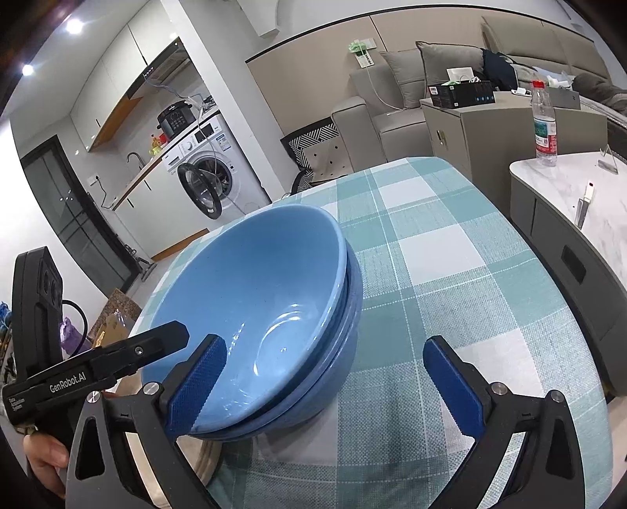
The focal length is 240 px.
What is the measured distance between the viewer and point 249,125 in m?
1.286

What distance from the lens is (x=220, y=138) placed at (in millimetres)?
1286

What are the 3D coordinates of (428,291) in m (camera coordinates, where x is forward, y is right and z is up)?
(0.202, 0.094, -0.018)

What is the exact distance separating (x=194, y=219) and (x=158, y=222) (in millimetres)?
480

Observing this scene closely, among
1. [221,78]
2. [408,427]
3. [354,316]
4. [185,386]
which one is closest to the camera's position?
[185,386]

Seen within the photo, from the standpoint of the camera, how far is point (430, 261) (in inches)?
8.85

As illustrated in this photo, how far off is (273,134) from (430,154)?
1163mm

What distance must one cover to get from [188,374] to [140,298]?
247.9 centimetres

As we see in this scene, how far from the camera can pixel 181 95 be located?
1.481m

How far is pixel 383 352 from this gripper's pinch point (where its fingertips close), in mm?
74

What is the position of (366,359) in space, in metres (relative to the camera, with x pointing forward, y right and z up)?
(0.182, 0.033, -0.071)

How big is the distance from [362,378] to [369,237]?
0.576 feet

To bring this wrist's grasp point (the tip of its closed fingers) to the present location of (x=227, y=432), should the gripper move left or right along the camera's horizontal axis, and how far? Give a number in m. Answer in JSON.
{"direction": "left", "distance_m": 0.044}

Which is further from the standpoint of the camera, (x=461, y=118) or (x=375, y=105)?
(x=375, y=105)

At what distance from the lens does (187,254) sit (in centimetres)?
54.6

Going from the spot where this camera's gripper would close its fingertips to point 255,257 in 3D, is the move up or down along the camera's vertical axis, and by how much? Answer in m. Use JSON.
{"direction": "up", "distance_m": 0.049}

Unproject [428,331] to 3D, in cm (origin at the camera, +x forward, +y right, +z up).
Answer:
(17.6, 8.3, -4.8)

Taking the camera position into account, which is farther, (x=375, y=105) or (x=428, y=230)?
(x=375, y=105)

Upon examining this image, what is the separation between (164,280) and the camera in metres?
0.506

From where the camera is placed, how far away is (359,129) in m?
1.033

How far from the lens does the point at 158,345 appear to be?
11.6 cm

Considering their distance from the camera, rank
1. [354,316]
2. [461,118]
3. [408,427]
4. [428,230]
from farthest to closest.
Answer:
[461,118] > [428,230] > [408,427] > [354,316]

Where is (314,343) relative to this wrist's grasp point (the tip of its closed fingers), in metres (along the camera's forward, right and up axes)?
(-0.041, -0.005, 0.009)

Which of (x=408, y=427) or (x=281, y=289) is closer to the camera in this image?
(x=408, y=427)

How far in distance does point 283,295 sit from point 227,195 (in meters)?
1.624

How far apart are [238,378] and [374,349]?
11.6cm

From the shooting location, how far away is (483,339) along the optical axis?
148 mm
